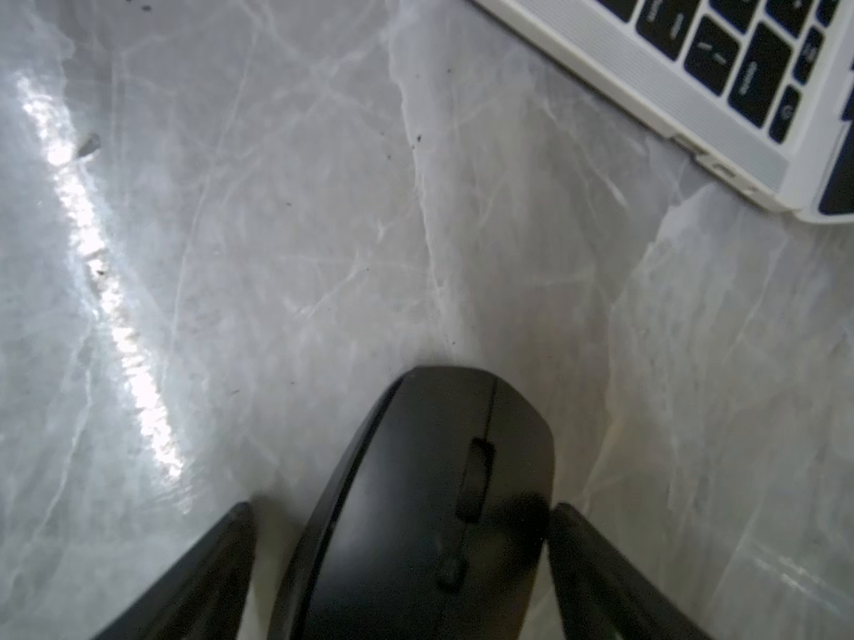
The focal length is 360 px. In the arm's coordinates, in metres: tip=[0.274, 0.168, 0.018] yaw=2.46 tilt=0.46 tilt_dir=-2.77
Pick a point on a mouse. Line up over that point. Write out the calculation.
Mouse: pixel (417, 556)
Where the gripper would land: (400, 523)
Offset right in the image ≈ 0.001 m
Offset up in the image ≈ 0.002 m
Image right, in the arm's axes = (cos(yaw), sin(yaw)) = (cos(2.46), sin(2.46)) = (-0.777, 0.630)
Image up, in the arm's axes = (-sin(yaw), cos(yaw)) = (-0.630, -0.777)
Move = offset right × image right + offset up × image up = 0.001 × (-0.777, 0.630) + 0.002 × (-0.630, -0.777) = (-0.002, -0.001) m
Goal = tip + move = (0.274, 0.168) + (-0.002, -0.001) = (0.272, 0.167) m
Length of the move = √((-0.002)² + (-0.001)²) = 0.002 m
Lined up before the move (within 0.02 m)? 0.002 < 0.02, so yes
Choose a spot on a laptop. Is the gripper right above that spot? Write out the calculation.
Laptop: pixel (776, 85)
Where the gripper would land: (400, 523)
Offset right in the image ≈ 0.119 m
Offset up in the image ≈ 0.118 m
Image right, in the arm's axes = (cos(yaw), sin(yaw)) = (cos(2.46), sin(2.46)) = (-0.777, 0.630)
Image up, in the arm's axes = (-sin(yaw), cos(yaw)) = (-0.630, -0.777)
Move = offset right × image right + offset up × image up = 0.119 × (-0.777, 0.630) + 0.118 × (-0.630, -0.777) = (-0.167, -0.017) m
Goal = tip + move = (0.274, 0.168) + (-0.167, -0.017) = (0.107, 0.151) m
Length of the move = √((-0.167)² + (-0.017)²) = 0.168 m
Lined up (within 0.02 m)? 0.168 ≥ 0.02, so no
